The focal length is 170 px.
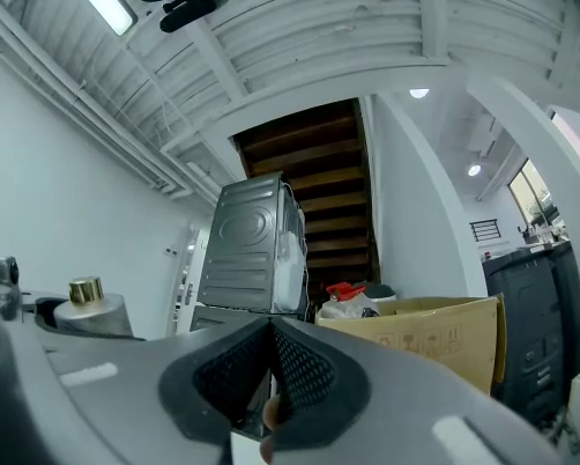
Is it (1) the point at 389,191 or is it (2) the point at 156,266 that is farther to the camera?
(2) the point at 156,266

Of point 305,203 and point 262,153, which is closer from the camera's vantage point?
point 262,153

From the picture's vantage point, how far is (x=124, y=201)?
1548mm

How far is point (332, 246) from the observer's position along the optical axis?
2.21 m

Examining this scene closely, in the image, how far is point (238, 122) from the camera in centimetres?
134.9

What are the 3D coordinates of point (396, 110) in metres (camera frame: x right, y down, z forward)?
(0.733, -0.813, 0.945)

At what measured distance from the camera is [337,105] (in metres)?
1.39

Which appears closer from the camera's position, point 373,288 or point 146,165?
point 373,288

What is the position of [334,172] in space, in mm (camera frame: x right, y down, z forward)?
(466, -615, 1744)

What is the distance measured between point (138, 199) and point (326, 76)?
240.8 centimetres

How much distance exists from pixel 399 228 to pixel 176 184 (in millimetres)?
2503

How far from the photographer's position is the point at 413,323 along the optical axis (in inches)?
13.63

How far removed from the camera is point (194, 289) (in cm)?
226.6

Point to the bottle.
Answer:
[93, 311]

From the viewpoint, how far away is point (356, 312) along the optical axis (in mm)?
586

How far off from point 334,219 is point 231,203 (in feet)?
4.41

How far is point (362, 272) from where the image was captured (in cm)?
236.1

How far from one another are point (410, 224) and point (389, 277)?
2.779 ft
